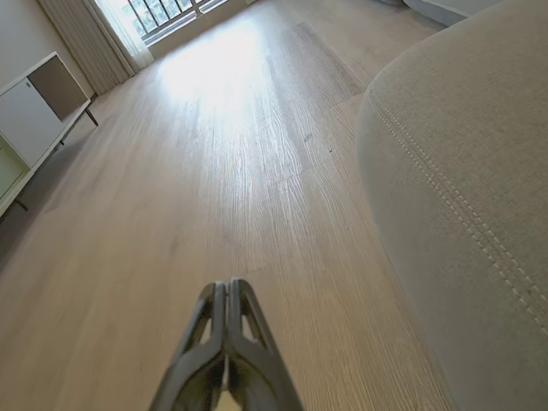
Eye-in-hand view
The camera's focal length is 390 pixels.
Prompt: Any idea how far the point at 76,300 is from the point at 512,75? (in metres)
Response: I get 1.074 m.

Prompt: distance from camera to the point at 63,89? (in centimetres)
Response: Its depth is about 221.5 cm.

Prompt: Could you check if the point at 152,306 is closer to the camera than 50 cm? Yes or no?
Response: No.

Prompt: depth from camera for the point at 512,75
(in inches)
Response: The camera is 13.1 in from the point at 512,75.

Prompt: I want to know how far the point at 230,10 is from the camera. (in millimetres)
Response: Maybe 3331 mm.

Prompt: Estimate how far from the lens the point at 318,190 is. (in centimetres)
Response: I'd estimate 94.8 cm.

